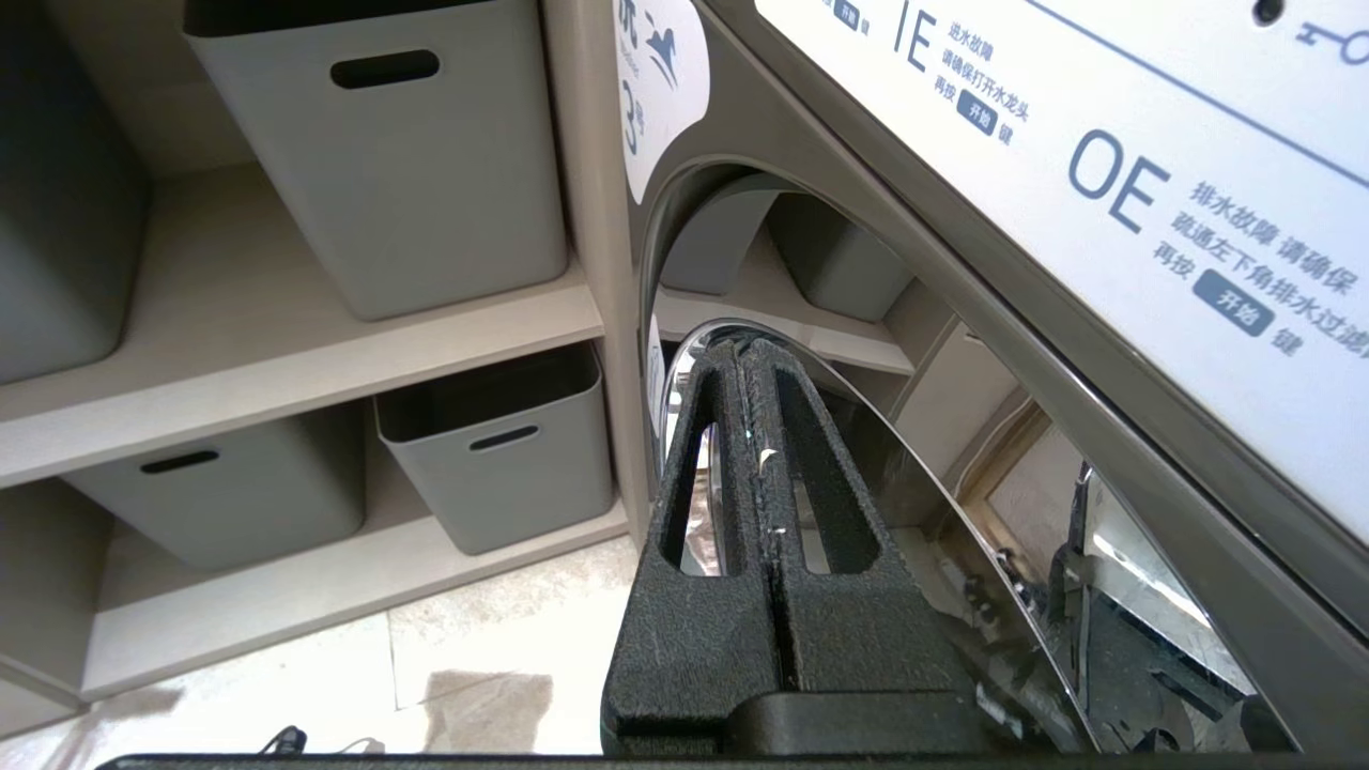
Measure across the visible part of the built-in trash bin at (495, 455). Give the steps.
Actual size ≈ 24.1 cm
Edges: (410, 478), (605, 428)
Apparent size = sqrt((605 - 410)^2 + (478 - 428)^2) = 201 px
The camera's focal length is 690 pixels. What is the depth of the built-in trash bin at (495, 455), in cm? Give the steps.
Depth = focal length * actual size / apparent size = 690 * 24.1 / 201 = 82.7 cm
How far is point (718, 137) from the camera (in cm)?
25.5
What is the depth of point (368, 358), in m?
0.697
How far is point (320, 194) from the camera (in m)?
0.595
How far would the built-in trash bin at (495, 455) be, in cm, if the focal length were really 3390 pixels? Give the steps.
Depth = focal length * actual size / apparent size = 3390 * 24.1 / 201 = 406.5 cm
